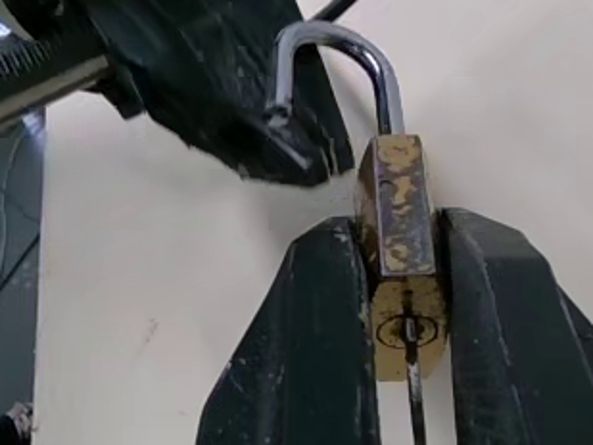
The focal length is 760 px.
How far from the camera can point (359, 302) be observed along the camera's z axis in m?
0.08

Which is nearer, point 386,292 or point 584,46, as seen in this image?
point 386,292

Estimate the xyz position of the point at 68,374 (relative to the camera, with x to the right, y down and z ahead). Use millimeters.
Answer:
(-76, 51, 259)

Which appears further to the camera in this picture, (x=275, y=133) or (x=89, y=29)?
(x=89, y=29)

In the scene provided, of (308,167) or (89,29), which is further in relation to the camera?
(89,29)

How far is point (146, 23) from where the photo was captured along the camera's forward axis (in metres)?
0.13

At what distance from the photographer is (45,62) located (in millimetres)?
155

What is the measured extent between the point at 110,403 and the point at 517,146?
0.15m

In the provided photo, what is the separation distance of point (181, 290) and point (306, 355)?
199 millimetres

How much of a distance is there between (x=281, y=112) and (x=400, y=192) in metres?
0.03

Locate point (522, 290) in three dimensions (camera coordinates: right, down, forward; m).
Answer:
(0.023, 0.007, 0.076)

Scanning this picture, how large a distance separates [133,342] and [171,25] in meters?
0.15

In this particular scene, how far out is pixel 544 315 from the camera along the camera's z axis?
7.3 cm

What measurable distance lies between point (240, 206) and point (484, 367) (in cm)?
20.8

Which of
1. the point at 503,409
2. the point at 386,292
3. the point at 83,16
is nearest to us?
the point at 503,409

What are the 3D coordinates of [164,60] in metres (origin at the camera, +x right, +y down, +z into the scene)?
(-0.022, -0.028, 0.127)

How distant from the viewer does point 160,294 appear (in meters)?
0.27

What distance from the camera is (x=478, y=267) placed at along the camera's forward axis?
0.08 metres

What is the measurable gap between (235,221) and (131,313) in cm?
4.8

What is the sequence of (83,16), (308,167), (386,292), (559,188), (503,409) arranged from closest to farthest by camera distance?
1. (503,409)
2. (386,292)
3. (308,167)
4. (83,16)
5. (559,188)

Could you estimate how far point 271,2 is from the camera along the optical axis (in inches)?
5.21

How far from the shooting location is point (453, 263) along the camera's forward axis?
0.288ft

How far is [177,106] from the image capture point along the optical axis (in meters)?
0.13
